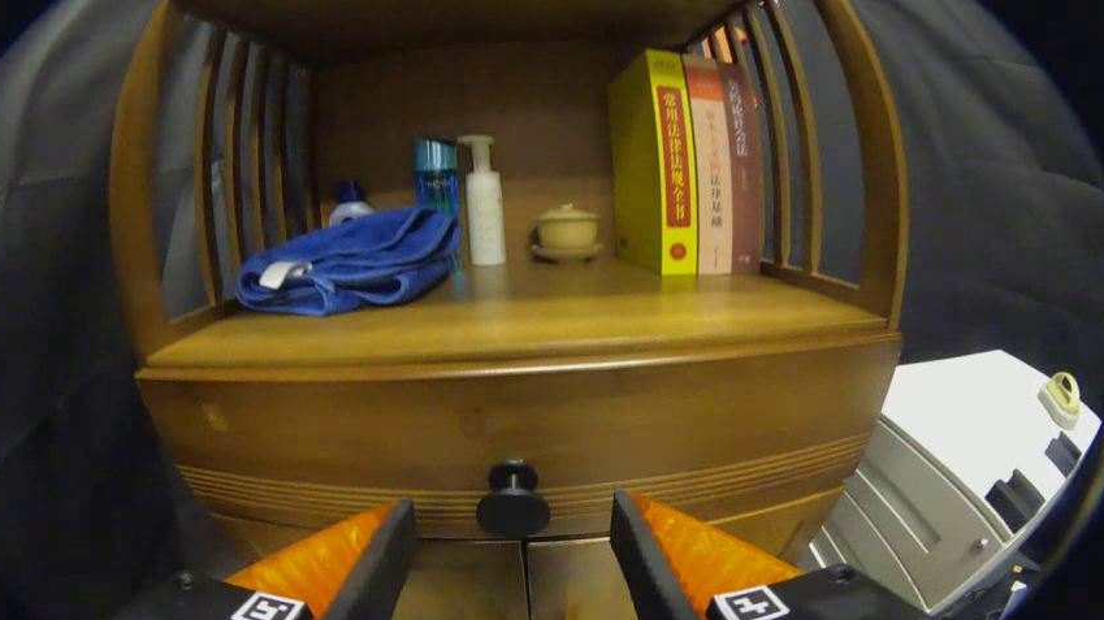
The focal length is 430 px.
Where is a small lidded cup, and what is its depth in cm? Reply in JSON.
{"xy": [567, 232], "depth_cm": 47.1}
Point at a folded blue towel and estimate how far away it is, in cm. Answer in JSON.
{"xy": [350, 264], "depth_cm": 31.6}
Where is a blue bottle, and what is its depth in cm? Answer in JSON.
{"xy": [437, 177], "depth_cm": 46.9}
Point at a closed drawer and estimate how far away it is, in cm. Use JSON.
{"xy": [519, 426], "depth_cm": 23.2}
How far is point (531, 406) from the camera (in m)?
0.228
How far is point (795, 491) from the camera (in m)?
0.264
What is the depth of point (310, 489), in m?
0.251
